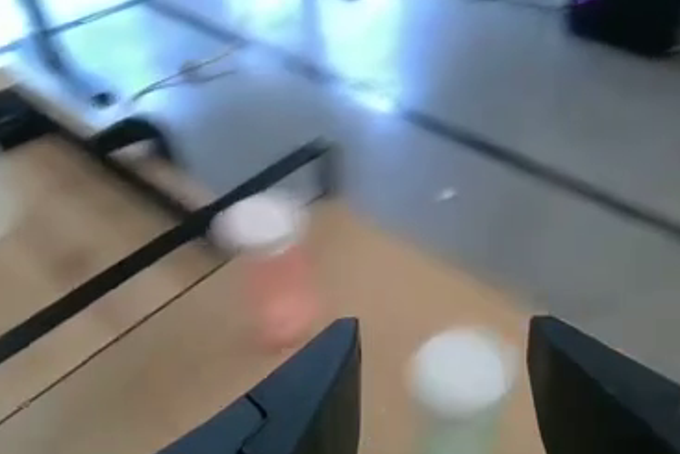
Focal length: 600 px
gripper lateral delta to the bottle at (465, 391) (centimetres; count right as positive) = 1.6
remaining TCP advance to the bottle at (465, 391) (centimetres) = 10.0
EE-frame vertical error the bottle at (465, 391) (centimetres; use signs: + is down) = 8.0
